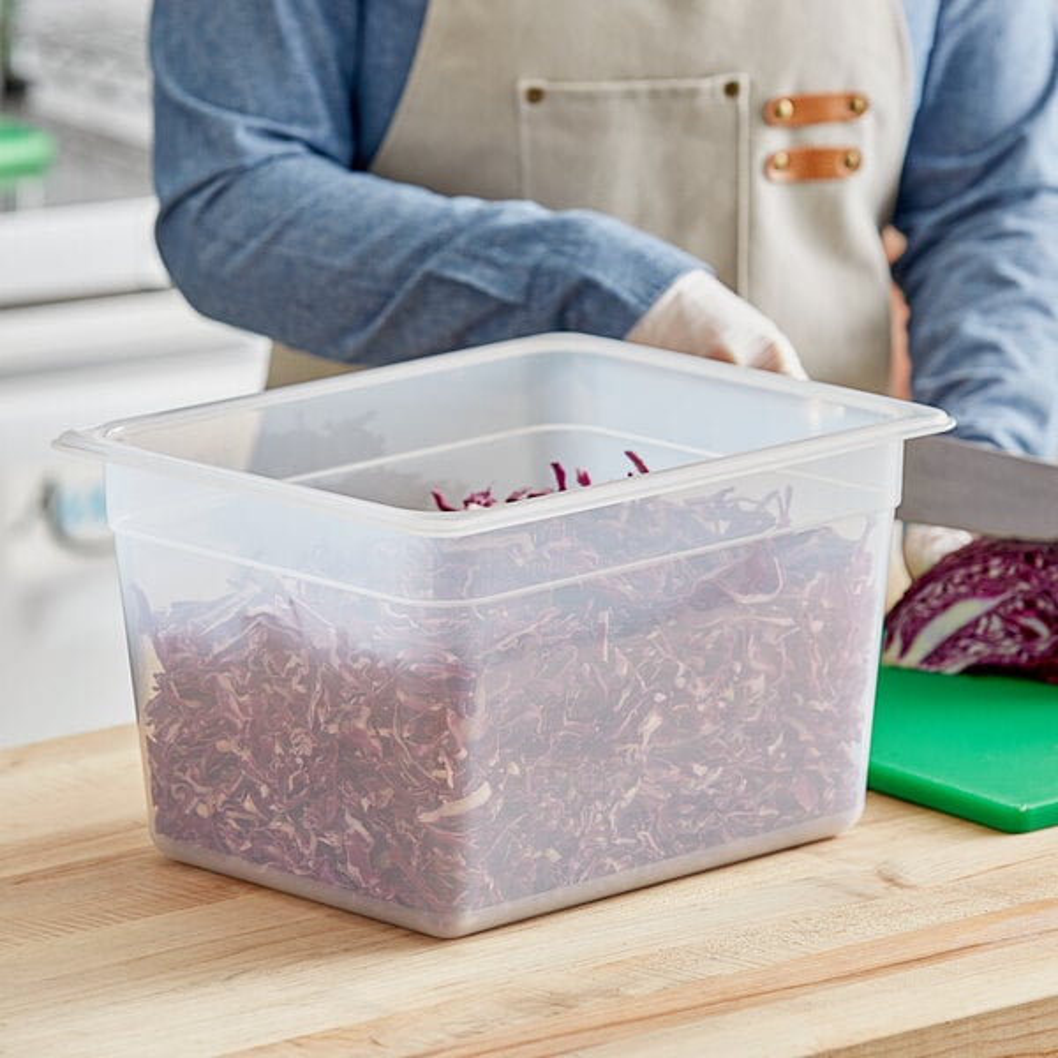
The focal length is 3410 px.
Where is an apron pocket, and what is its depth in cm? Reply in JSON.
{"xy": [646, 157], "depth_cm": 216.0}
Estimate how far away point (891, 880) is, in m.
1.653
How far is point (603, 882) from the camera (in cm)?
162.4
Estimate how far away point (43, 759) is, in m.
1.824
